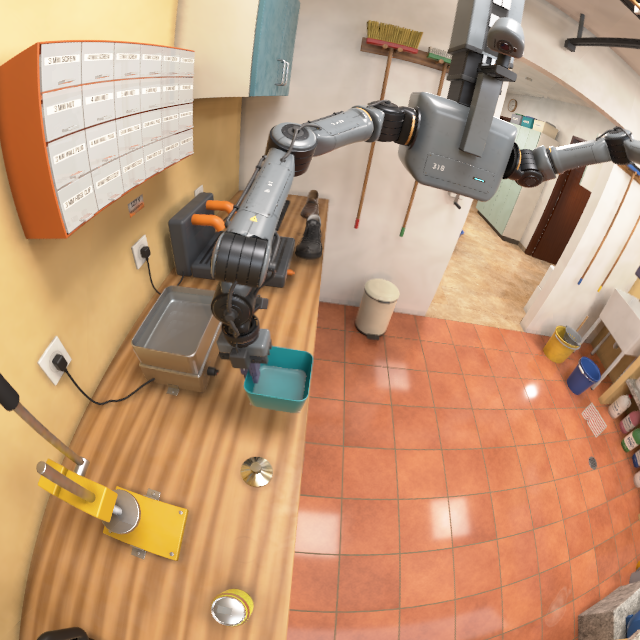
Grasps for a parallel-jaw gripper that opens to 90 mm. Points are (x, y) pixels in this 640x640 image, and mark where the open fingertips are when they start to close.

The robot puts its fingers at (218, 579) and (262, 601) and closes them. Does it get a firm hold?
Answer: No

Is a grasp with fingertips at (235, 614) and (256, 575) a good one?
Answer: No

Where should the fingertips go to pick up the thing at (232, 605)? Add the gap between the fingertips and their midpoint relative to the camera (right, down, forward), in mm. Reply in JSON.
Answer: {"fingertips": [[212, 591], [252, 623]], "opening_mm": 86, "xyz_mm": [-144, 473, 308]}

